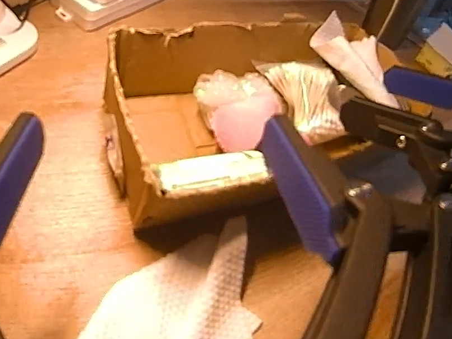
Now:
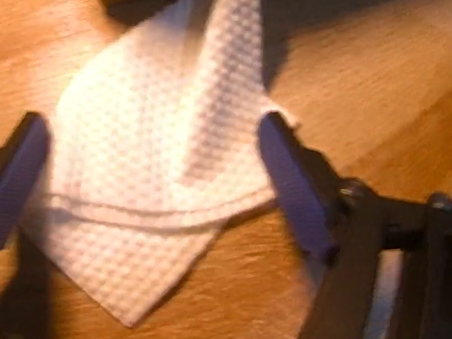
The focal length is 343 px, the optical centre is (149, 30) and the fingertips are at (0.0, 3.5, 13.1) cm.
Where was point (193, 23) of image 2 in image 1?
[200, 263]
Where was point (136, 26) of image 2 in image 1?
[160, 260]
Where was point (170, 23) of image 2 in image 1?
[184, 260]
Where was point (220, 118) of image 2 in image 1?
[211, 323]
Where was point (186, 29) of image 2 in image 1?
[196, 266]
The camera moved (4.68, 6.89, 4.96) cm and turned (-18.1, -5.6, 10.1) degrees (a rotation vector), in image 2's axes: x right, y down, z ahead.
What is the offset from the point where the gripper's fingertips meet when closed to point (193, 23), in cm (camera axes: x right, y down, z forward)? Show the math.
Same point in image 1: (200, 263)
Lens distortion: too large to triangulate
Estimated depth ≈ 14.3 cm
Right of the camera = (x - centre x) × depth / focal length = (193 - 149) × 14.3 / 343 = 1.8 cm
Down from the camera = (y - centre y) × depth / focal length = (23 - 30) × 14.3 / 343 = -0.3 cm
From the fingertips = (right, down, depth) - fingertips = (1.8, -0.3, 14.3) - (0.0, 3.5, 13.1) = (1.8, -3.8, 1.2) cm
Between the fingers? no
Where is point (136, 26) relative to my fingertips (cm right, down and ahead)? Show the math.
Same point in image 1: (160, 260)
Lens distortion: too large to triangulate
Estimated depth ≈ 14.2 cm
Right of the camera = (x - centre x) × depth / focal length = (136 - 149) × 14.2 / 343 = -0.5 cm
Down from the camera = (y - centre y) × depth / focal length = (26 - 30) × 14.2 / 343 = -0.2 cm
From the fingertips = (right, down, depth) - fingertips = (-0.5, -0.2, 14.2) - (0.0, 3.5, 13.1) = (-0.5, -3.7, 1.1) cm
Between the fingers? no
